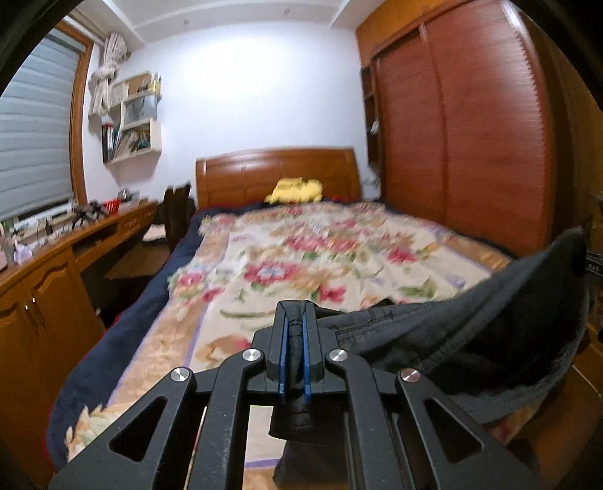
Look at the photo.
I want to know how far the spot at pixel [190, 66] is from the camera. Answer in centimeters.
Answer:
From the viewpoint of this photo, the spot at pixel [190, 66] is 145.5 centimeters away.
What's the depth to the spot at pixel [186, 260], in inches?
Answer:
Measured from the camera, the spot at pixel [186, 260] is 38.2 inches away.
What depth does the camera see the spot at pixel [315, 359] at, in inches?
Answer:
Looking through the camera, the spot at pixel [315, 359] is about 3.1 inches away.
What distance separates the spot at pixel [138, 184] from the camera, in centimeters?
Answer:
The distance between the lens and the spot at pixel [138, 184] is 174.0 centimeters.
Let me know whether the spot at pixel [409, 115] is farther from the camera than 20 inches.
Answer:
yes
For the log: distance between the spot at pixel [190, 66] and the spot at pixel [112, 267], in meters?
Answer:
A string stretched from the spot at pixel [190, 66] to the spot at pixel [112, 267] would measure 1.844 meters.
